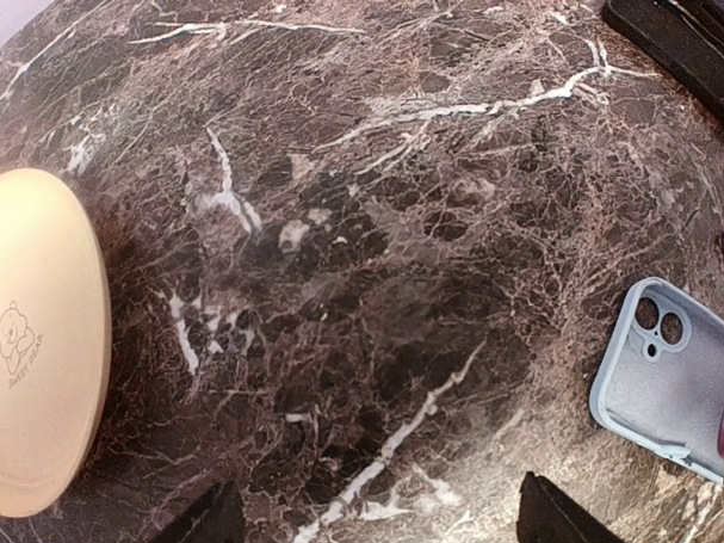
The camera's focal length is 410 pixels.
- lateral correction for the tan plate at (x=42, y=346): Left
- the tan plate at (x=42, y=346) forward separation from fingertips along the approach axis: 83 millimeters
